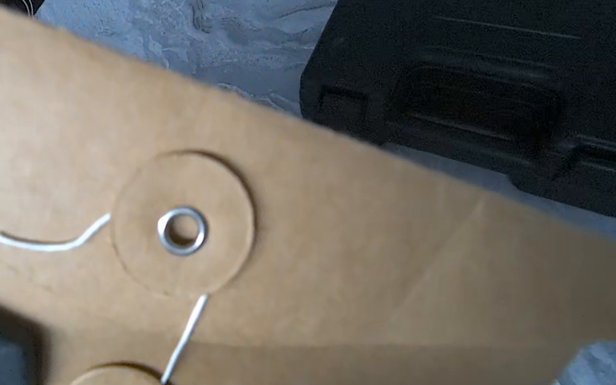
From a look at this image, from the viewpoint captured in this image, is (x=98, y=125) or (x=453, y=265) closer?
(x=98, y=125)

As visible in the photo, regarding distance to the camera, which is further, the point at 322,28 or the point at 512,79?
the point at 322,28

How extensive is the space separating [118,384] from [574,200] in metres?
0.35

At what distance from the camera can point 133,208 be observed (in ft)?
0.20

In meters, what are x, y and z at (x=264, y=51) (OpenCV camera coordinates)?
(-0.049, -0.133, 0.448)

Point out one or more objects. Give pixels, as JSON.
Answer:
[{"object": "white string", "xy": [182, 342]}]

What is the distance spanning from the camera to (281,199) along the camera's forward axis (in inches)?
2.79

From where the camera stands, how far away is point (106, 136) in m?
0.06

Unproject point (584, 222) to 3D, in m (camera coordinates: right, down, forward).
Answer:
(0.181, 0.024, 0.361)

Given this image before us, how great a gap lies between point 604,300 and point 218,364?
6.8 centimetres

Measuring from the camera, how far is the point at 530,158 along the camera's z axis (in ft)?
1.10

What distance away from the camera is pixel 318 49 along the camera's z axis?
36.0 centimetres

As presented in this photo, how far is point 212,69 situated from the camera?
0.44m

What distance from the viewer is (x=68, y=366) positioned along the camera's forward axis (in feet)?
0.23

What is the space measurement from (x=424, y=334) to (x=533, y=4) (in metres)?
0.33

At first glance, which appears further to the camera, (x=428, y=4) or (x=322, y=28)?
(x=322, y=28)

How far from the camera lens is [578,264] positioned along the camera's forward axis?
0.09 metres
